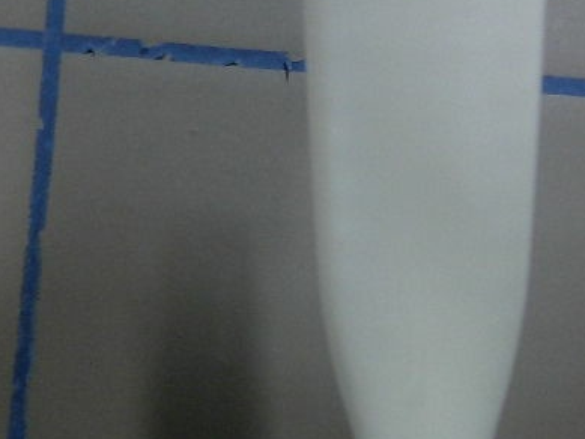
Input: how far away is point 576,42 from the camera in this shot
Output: approximately 0.374 metres
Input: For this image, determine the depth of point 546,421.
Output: approximately 0.365 metres
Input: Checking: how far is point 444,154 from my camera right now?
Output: approximately 0.131 metres
